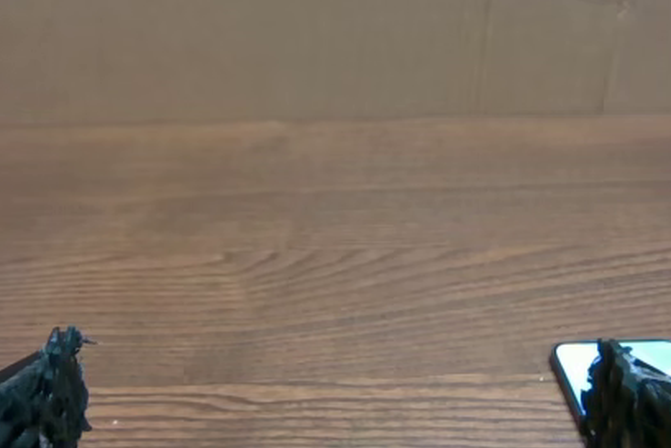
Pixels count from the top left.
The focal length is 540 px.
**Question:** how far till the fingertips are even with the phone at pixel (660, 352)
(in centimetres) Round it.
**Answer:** ~16 cm.

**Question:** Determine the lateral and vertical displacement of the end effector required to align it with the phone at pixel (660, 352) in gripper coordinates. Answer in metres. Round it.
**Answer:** Right 0.18 m / down 0.15 m.

